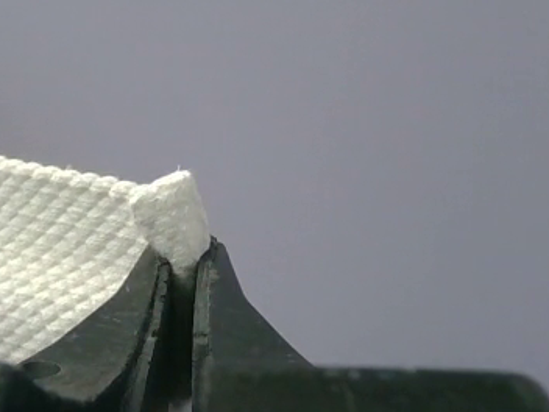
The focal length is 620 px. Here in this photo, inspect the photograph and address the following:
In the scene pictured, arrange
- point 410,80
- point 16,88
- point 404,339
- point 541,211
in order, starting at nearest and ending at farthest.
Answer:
point 410,80
point 541,211
point 16,88
point 404,339

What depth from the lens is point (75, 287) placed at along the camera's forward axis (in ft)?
0.521

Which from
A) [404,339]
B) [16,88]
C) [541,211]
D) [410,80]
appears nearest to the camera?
[410,80]

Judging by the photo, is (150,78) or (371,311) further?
(371,311)

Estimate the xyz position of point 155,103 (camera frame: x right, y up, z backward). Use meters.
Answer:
(-0.113, 0.096, -0.567)

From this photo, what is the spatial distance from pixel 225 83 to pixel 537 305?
0.349 meters

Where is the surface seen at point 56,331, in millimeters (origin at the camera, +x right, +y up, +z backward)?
(-57, -33, -158)

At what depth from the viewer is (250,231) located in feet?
2.036

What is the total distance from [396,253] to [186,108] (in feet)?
0.789

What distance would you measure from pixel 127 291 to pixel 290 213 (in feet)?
1.625

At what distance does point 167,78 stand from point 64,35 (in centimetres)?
10.7

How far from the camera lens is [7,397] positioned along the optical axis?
3.2cm

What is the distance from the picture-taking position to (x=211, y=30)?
51.8 centimetres

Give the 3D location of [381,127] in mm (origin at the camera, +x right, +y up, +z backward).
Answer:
(90, 68, -534)

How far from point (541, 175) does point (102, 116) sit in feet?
1.303

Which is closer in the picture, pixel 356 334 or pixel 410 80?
pixel 410 80

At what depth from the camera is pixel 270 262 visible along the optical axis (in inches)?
24.93

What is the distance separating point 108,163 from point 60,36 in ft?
0.432

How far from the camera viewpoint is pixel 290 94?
1.757 feet

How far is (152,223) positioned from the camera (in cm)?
12.8

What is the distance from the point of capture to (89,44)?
21.64 inches

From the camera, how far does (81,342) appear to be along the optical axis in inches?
3.31
